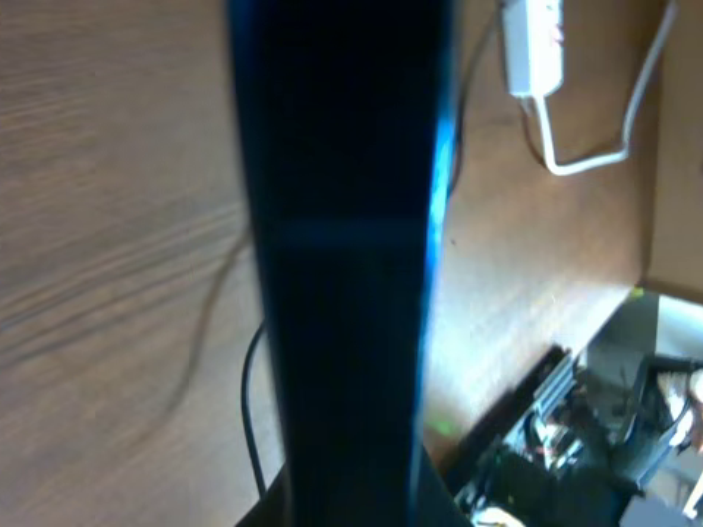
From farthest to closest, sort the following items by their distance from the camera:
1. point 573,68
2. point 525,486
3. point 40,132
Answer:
point 573,68, point 525,486, point 40,132

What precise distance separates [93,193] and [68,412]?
0.364 feet

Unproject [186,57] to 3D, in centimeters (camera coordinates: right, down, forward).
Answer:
(-8.5, -10.7, 25.1)

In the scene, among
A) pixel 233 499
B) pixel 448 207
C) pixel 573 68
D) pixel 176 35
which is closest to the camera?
pixel 176 35

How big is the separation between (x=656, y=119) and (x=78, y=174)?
0.800 metres

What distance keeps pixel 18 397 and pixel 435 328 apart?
312 mm

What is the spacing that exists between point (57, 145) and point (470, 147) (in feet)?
1.033

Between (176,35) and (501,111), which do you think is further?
(501,111)

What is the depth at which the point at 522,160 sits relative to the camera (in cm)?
47.9

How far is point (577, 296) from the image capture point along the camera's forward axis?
2.098 ft

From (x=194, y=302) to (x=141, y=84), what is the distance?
0.119 meters

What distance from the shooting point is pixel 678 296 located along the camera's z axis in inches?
32.28

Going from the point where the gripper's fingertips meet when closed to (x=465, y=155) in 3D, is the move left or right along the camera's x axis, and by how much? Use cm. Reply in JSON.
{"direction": "right", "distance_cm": 9.7}

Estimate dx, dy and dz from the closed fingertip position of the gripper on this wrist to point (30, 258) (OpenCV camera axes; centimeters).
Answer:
(-15.1, -3.6, 12.9)

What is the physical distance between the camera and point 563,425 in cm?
57.5

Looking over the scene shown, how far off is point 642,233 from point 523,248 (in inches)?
15.38

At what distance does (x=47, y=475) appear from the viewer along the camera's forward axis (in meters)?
0.246

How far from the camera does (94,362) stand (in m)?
0.251

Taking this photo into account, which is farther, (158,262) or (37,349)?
(158,262)

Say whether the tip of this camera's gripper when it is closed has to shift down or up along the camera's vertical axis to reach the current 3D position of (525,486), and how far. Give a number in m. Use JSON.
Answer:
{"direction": "down", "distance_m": 0.192}

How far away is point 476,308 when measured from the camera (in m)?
0.475

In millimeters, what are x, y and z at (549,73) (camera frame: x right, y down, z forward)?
(188, -179, 437)

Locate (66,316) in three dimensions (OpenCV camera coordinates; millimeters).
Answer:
(-138, 26, 238)

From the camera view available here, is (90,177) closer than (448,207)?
Yes

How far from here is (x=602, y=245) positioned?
665mm

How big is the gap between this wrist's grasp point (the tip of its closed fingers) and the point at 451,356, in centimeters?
38.3

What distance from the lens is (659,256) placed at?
2.678 feet
